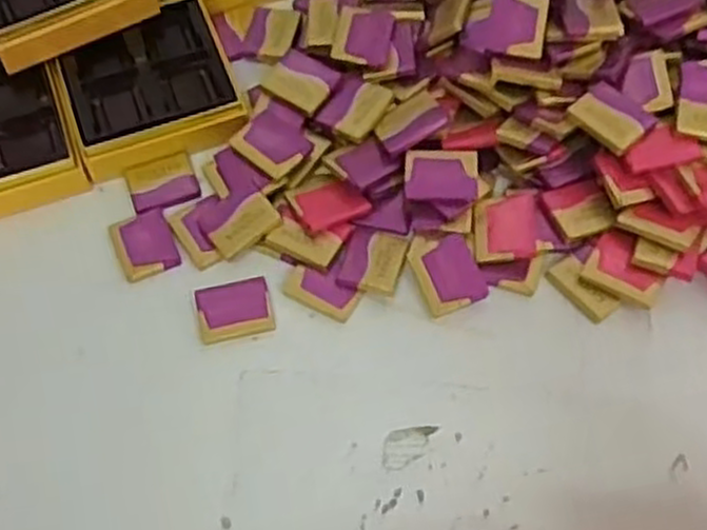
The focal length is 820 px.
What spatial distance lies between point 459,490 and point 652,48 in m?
0.28

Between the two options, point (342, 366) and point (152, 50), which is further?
point (152, 50)

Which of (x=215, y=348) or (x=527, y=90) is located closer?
(x=215, y=348)

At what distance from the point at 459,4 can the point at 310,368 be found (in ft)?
0.78

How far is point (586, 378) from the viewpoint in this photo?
0.42 metres

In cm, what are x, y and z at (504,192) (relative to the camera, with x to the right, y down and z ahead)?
(8.4, -4.0, 47.3)

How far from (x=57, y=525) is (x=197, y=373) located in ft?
0.33

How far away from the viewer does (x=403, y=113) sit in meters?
0.48

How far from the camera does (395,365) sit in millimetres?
427

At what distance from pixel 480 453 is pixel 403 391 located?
0.164 ft

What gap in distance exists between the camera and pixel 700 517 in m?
0.39

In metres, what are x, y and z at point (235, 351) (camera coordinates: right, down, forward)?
(-0.063, 0.046, 0.429)

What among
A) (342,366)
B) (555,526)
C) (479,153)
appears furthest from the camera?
(479,153)

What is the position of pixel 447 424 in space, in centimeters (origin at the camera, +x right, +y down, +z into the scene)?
(4.7, 8.1, 41.0)

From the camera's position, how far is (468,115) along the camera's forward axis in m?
0.48

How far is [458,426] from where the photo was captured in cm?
40.9

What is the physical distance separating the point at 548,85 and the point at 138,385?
10.96 inches

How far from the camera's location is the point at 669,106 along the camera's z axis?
46.2 centimetres

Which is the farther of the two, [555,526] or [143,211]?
[143,211]

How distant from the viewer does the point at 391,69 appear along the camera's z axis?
19.47 inches

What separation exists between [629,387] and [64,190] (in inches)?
13.13

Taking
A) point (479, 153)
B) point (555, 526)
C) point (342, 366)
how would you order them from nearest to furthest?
point (555, 526) → point (342, 366) → point (479, 153)

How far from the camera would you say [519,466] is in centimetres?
40.0
